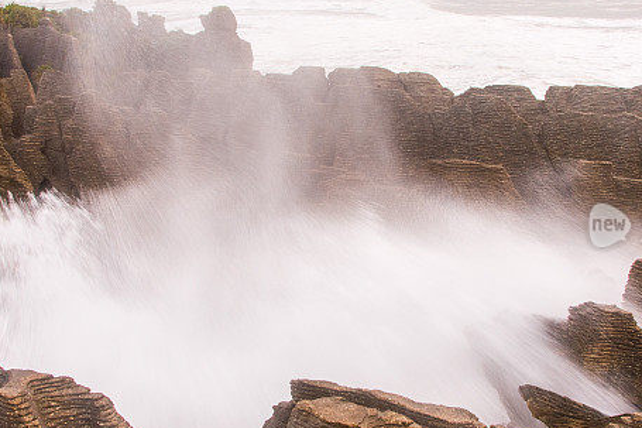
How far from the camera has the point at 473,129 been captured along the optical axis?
1083cm

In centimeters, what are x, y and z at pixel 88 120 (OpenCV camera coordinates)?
(-332, -133, 1101)

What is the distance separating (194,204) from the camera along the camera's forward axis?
11.0 meters

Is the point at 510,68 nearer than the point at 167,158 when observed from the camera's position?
No

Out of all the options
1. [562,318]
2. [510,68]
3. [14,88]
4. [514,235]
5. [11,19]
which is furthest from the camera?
[510,68]

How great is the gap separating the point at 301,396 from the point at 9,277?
14.8ft

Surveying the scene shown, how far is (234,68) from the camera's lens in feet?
42.4

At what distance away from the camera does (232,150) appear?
37.1 feet

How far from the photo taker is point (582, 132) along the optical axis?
10.5m

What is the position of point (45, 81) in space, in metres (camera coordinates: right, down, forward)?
(-4.30, -2.08, 12.10)

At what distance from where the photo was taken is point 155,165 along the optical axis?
1107cm

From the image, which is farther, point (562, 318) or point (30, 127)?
point (30, 127)

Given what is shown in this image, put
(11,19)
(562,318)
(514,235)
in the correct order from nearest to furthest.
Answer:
(562,318) < (514,235) < (11,19)

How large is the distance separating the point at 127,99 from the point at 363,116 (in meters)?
3.81

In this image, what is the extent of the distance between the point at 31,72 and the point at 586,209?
10678 millimetres

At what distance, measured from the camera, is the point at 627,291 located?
8657 millimetres

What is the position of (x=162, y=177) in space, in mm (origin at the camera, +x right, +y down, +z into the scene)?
(-2268, -527, 11053)

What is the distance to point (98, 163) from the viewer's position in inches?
428

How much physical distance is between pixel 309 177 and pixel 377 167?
99 centimetres

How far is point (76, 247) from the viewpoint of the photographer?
10191 millimetres

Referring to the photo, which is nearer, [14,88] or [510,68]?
[14,88]

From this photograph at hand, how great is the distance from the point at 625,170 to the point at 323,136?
4.29m

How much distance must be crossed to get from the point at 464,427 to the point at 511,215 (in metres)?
5.03
